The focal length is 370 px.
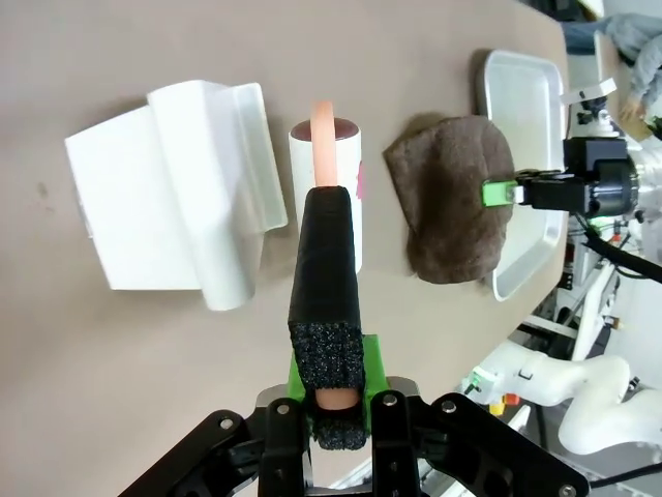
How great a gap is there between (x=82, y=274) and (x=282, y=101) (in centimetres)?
19.1

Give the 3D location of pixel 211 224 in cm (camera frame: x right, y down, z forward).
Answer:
(-5.7, -2.0, 16.0)

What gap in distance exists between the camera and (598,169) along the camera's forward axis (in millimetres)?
304

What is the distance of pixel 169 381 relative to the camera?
0.261m

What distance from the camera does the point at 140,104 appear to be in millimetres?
199

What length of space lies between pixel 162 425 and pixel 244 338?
10.2 centimetres

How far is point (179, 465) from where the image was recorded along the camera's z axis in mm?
81

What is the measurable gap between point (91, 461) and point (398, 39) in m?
0.471

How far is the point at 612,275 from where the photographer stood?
7.001ft

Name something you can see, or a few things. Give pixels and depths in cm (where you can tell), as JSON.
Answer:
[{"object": "white folded stand", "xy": [171, 198]}, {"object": "shallow silver tray", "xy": [522, 115], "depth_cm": 51.6}]

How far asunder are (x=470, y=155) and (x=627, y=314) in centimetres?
364.7

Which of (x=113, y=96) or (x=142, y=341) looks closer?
(x=113, y=96)

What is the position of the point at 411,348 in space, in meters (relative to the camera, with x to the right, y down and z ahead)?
(0.092, 0.102, 0.459)

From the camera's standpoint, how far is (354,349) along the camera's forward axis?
10.4 centimetres

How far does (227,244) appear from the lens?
0.550ft

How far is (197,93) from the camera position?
0.139m

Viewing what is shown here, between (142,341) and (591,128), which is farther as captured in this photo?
(591,128)

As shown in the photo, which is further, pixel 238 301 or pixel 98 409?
pixel 98 409
